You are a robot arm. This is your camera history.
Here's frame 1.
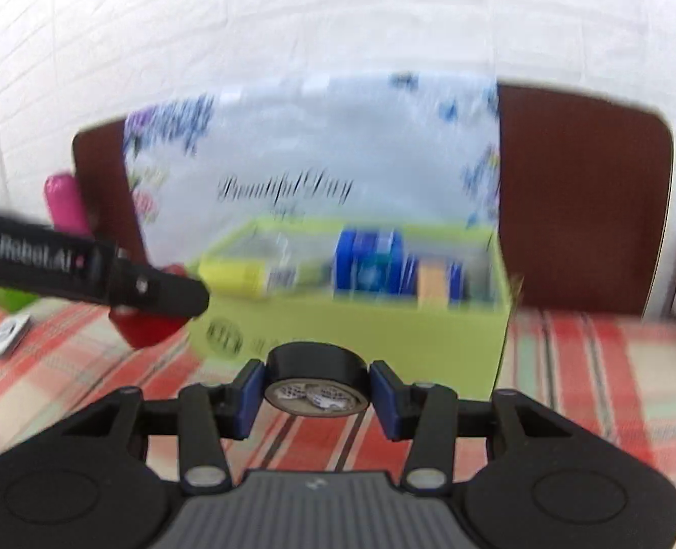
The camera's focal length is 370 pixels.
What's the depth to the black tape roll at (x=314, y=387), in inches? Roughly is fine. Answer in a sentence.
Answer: It's about 5 inches away.
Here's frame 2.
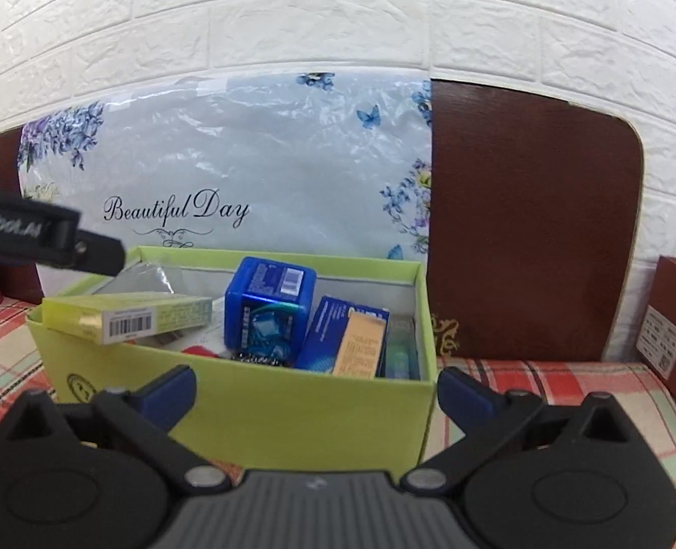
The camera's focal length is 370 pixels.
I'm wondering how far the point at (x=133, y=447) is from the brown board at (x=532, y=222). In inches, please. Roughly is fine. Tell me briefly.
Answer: approx 13 inches
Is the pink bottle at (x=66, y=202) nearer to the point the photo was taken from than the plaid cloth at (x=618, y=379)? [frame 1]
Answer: Nope.
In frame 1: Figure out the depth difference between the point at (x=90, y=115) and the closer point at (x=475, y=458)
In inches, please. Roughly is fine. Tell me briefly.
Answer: by 10 inches
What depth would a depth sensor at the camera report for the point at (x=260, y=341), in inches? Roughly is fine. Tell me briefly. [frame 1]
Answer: Depth: 12 inches.
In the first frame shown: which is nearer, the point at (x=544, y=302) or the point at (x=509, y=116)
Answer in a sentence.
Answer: That would be the point at (x=509, y=116).
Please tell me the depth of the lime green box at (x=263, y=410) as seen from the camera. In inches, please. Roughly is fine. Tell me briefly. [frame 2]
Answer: Somewhere near 7 inches.
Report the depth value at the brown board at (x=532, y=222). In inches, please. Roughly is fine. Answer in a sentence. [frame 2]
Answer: It's roughly 11 inches from the lens.
